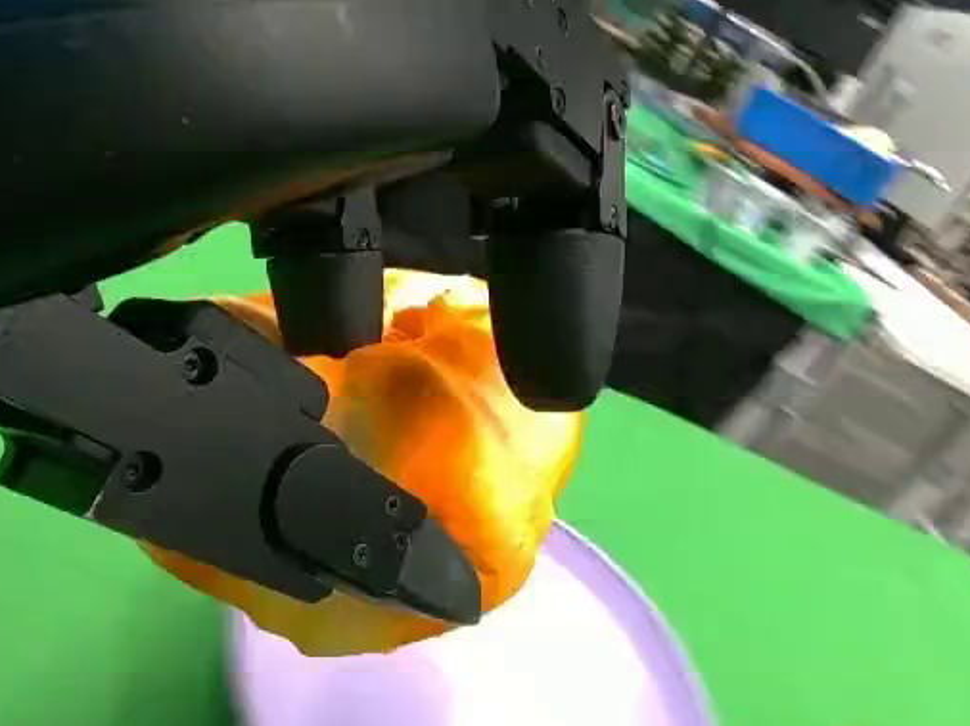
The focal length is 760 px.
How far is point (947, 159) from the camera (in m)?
1.283
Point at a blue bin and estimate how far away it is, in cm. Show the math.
Pixel: (775, 123)
Endpoints: (747, 106), (884, 189)
Size in pixels = sqrt((884 - 747)^2 + (189 - 106)^2) = 160 px
Real size ≈ 22.8 cm
Distance = focal length * real size / size in pixels = 760 * 22.8 / 160 = 108.3 cm
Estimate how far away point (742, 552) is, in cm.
48.3
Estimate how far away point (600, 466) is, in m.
0.491
